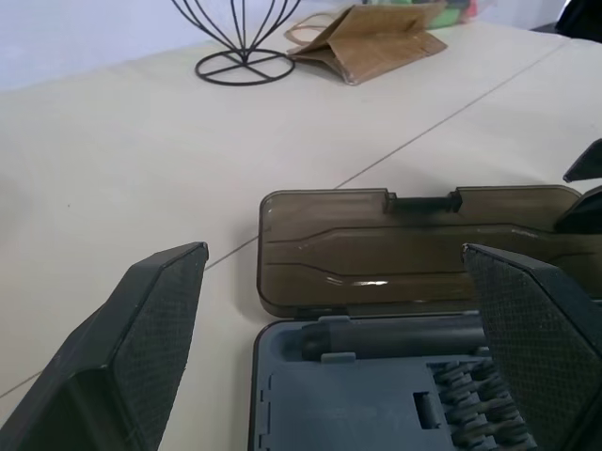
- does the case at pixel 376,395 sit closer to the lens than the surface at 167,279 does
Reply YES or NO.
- NO
